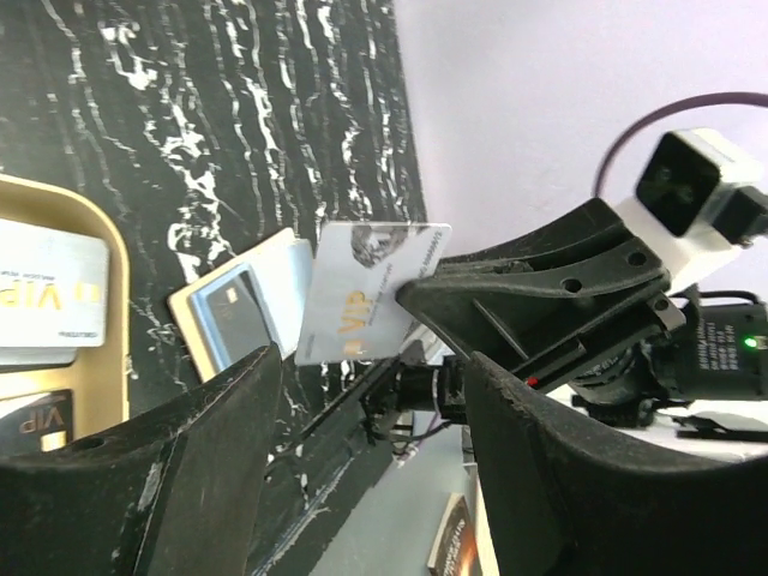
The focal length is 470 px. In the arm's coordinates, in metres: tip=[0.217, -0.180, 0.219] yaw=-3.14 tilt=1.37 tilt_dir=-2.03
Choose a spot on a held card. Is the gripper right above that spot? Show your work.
Held card: pixel (366, 293)
Where the gripper would land: (24, 359)
Offset right in the image ≈ 0.040 m
Offset up in the image ≈ 0.027 m
Image right, in the arm's axes = (cos(yaw), sin(yaw)) = (cos(-3.14), sin(-3.14)) = (-1.000, -0.002)
Image up, in the arm's axes = (-sin(yaw), cos(yaw)) = (0.002, -1.000)
Move = offset right · image right + offset up · image up = 0.040 · (-1.000, -0.002) + 0.027 · (0.002, -1.000) = (-0.040, -0.027) m
Target = tip + move = (0.217, -0.180) + (-0.040, -0.027) = (0.177, -0.207) m
Length of the move = √((-0.040)² + (-0.027)²) = 0.048 m
Lined up (within 0.02 m)? 0.048 ≥ 0.02, so no
